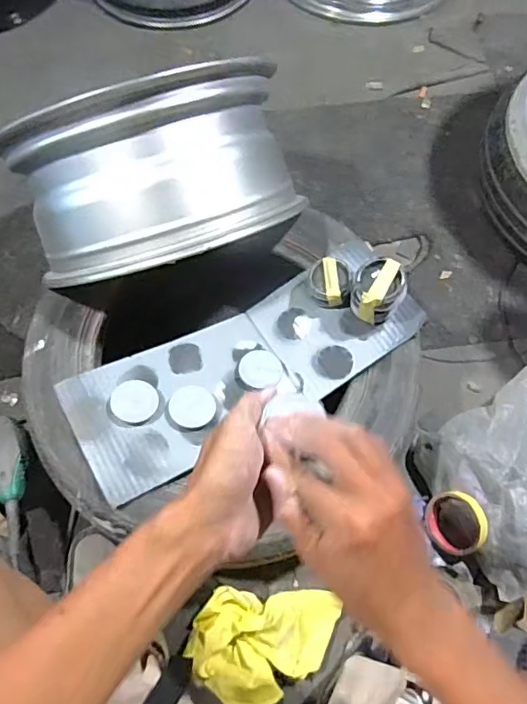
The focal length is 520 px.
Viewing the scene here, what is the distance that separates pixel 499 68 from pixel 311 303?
79.1 cm

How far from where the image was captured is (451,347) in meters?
0.890

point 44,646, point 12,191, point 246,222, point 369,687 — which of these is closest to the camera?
point 44,646

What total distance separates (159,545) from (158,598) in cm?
3.3

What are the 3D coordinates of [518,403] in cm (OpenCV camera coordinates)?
(36.6, 7.4, 74.8)

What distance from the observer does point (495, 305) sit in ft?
3.019

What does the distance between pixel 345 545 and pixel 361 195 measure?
81.4 cm

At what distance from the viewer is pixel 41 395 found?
0.666 meters

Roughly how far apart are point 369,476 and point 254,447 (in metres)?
0.077

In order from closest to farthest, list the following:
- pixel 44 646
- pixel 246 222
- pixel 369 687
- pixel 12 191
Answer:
pixel 44 646 < pixel 369 687 < pixel 246 222 < pixel 12 191

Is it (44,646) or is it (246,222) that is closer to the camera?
(44,646)

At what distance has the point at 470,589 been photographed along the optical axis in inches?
28.20

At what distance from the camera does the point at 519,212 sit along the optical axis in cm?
89.4

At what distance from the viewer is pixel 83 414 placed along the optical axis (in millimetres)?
640

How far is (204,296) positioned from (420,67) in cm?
71.9

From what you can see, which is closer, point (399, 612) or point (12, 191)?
point (399, 612)

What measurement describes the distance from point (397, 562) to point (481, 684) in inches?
3.37

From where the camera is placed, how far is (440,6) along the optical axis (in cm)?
129.9

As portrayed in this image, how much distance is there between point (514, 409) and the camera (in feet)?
2.414

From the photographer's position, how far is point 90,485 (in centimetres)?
61.0

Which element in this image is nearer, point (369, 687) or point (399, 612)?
point (399, 612)

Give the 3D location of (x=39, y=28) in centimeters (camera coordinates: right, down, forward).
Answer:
(-53.6, -77.1, 127.0)

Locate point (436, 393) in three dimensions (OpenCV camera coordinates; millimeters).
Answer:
(284, 70, 857)
